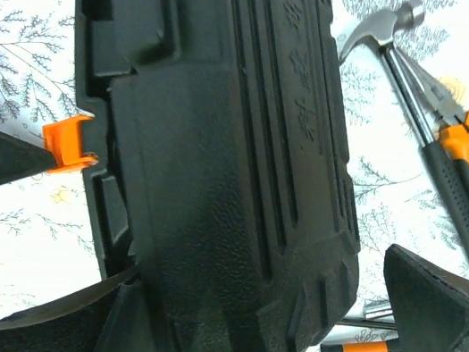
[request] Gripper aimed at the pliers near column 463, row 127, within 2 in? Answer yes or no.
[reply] no
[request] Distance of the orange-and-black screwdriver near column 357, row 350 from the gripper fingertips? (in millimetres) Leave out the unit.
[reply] 143
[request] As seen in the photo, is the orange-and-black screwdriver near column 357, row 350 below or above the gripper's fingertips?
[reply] below
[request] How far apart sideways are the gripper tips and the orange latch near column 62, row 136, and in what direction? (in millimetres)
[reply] 159 to the left
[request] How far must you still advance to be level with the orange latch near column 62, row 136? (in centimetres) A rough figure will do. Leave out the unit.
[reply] 12
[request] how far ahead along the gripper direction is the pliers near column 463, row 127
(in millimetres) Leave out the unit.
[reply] 130
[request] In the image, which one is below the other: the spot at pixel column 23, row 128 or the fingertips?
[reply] the fingertips
